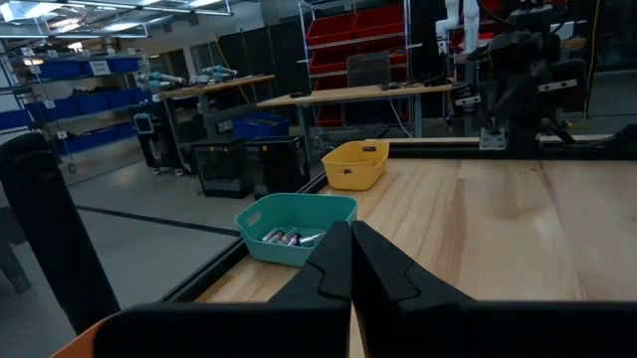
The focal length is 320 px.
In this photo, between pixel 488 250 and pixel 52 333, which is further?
pixel 52 333

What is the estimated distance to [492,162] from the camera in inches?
25.71

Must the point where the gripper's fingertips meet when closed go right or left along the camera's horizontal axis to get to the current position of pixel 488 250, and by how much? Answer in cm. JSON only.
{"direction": "right", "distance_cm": 19.3}

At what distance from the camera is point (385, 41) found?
362.9 cm

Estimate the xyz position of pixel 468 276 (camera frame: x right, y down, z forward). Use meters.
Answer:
(0.161, 0.104, 0.349)

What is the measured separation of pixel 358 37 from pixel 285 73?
1.196 meters

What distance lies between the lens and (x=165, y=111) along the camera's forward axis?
12.333 ft

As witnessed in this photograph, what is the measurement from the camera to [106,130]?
195.36 inches

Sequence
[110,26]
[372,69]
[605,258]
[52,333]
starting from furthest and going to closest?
[110,26] > [372,69] > [52,333] > [605,258]

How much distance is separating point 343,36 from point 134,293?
3.348 meters

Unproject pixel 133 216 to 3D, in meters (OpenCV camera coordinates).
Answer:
(-1.698, 0.313, 2.909)

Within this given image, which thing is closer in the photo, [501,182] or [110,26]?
[501,182]

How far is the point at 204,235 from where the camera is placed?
7.699ft

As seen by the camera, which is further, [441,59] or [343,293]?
[441,59]

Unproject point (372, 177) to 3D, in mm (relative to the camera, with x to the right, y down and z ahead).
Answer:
(99, -8, 614)

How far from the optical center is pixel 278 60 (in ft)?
14.675

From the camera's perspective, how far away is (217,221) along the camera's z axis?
2.550m

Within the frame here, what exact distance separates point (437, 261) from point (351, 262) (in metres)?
0.343

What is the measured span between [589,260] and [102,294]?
132.0cm

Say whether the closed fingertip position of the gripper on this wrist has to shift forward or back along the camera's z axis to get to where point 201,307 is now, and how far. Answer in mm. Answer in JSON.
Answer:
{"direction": "back", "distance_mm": 74}

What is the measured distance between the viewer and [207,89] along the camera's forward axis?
141.29 inches

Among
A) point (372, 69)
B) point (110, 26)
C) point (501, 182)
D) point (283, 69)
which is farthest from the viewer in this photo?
point (110, 26)

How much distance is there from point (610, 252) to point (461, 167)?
0.320 meters

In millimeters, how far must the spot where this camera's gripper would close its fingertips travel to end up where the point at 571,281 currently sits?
332

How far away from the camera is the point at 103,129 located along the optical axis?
195.28 inches

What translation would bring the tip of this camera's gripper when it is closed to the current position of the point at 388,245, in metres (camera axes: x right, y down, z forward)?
(0.008, -0.002, -0.024)

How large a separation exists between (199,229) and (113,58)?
417.0 cm
